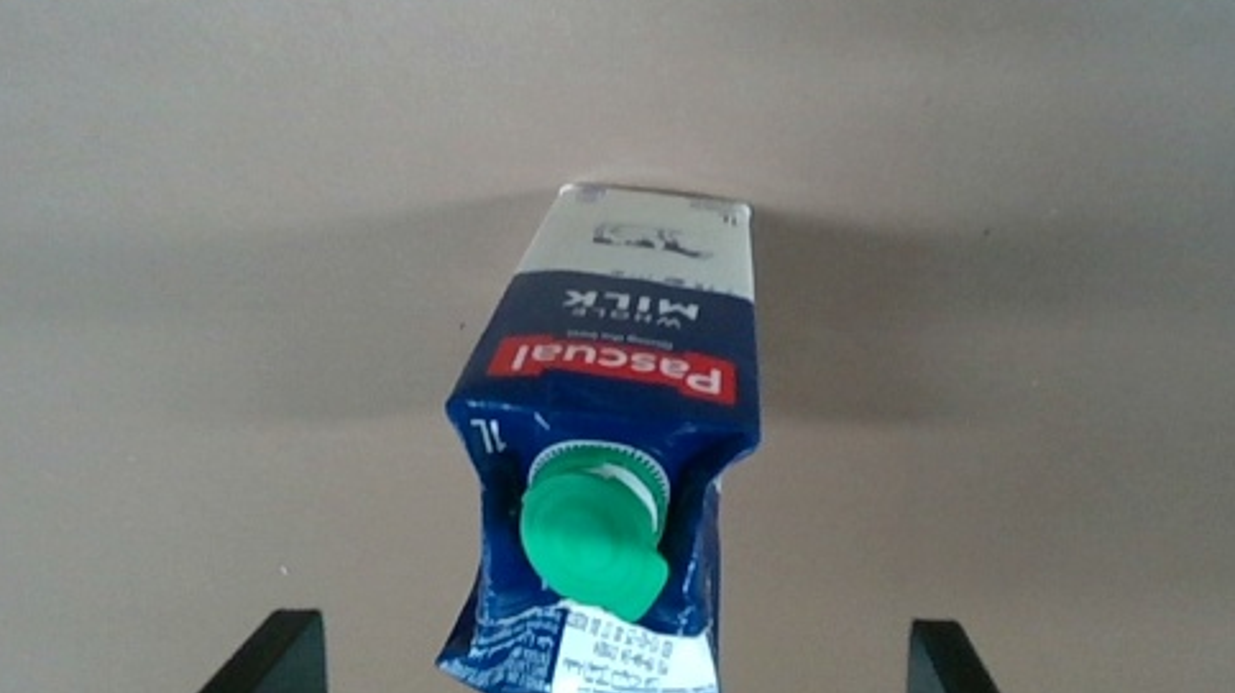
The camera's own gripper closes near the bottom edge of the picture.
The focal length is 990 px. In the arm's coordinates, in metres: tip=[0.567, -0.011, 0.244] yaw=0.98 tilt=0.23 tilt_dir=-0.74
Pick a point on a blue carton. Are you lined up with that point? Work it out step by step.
Blue carton: at (602, 405)
Where the gripper would land: (635, 548)
Offset right in the image ≈ -0.008 m
Offset up in the image ≈ 0.023 m
Image right, in the arm's axes = (cos(yaw), sin(yaw)) = (cos(0.98), sin(0.98)) = (0.557, 0.830)
Image up, in the arm's axes = (-sin(yaw), cos(yaw)) = (-0.830, 0.557)
Move = offset right · image right + offset up · image up = -0.008 · (0.557, 0.830) + 0.023 · (-0.830, 0.557) = (-0.024, 0.006) m
Goal = tip + move = (0.567, -0.011) + (-0.024, 0.006) = (0.543, -0.005) m
Distance to move = √((-0.024)² + 0.006²) = 0.025 m
Lined up (within 0.02 m)? 0.025 ≥ 0.02, so no
